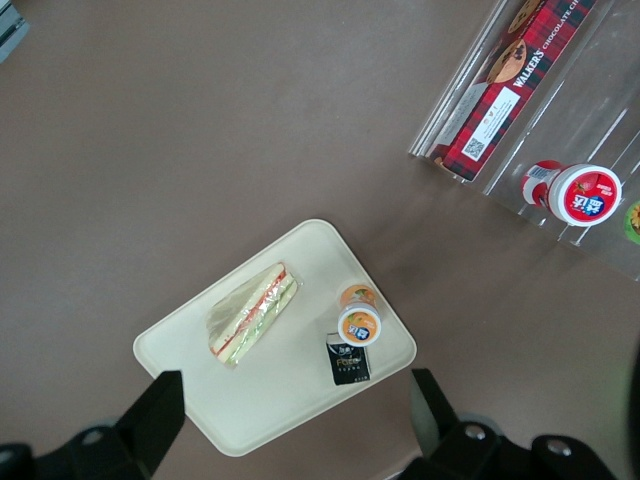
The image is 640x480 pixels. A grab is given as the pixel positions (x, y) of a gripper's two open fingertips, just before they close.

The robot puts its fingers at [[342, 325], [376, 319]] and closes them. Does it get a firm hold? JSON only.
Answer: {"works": false, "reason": "too_narrow"}

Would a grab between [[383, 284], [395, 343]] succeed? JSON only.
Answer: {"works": false, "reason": "slips"}

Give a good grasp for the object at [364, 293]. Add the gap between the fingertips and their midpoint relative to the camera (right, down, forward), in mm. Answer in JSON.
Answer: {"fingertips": [[331, 319], [386, 316]], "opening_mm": 72, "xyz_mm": [45, 102, 507]}

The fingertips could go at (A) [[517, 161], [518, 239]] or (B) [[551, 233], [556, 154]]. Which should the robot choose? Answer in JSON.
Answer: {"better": "B", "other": "misses"}

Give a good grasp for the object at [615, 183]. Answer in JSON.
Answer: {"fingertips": [[567, 233], [589, 154]]}

